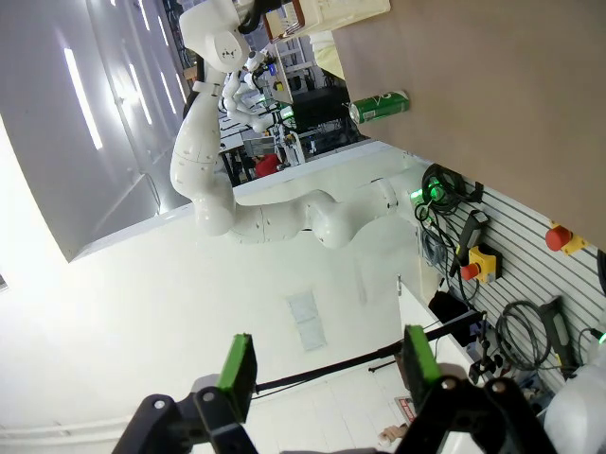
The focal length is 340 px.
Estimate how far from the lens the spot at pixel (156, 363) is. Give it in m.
2.208 m
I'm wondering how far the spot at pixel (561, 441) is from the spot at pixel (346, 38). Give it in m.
1.031 m
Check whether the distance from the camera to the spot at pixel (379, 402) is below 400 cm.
yes
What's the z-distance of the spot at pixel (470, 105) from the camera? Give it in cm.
50.0 cm
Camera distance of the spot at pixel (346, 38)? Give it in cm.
87.1 cm
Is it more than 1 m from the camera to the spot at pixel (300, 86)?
yes
